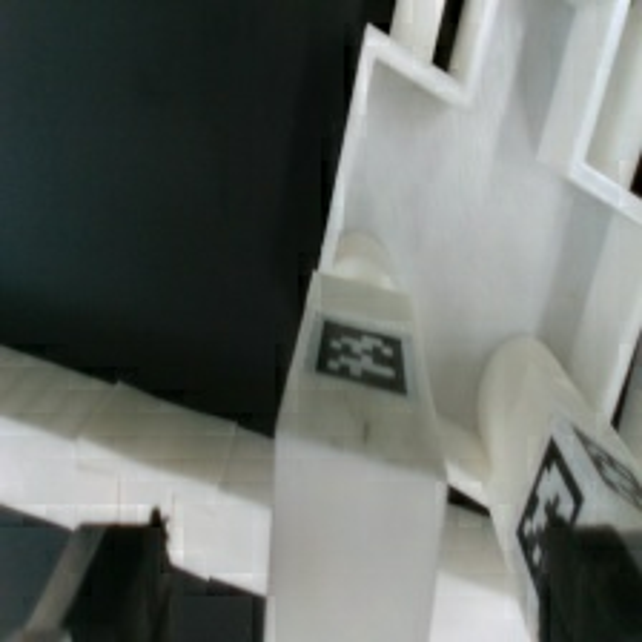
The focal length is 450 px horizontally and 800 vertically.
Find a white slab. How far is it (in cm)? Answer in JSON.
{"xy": [474, 202], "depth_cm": 16.8}
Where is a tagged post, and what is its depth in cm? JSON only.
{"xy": [359, 431], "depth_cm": 7.9}
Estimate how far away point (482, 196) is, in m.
0.167
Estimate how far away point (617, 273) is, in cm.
15.8
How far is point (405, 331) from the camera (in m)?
0.111
